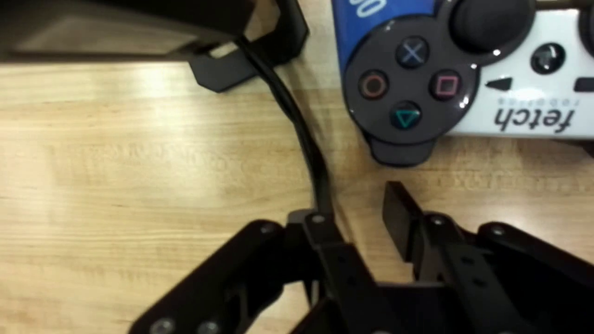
Find the distance between the controller at pixel [456, 79] and the camera. Tell me briefly.
The controller at pixel [456, 79] sits 4.9 inches from the camera.
Work out which of the point at [284, 79] and the point at [559, 266] is closer to the camera. Use a full sentence.
In the comparison between the point at [284, 79] and the point at [559, 266], the closer to the camera is the point at [559, 266].
Tell me the distance from the camera to the point at [166, 297]. Answer in a sentence.
The distance from the camera to the point at [166, 297] comes out to 3.4 inches.
For this image, determine the depth of the point at [73, 291]. Use a full sentence.
The range from the camera to the point at [73, 291] is 9.4 inches.
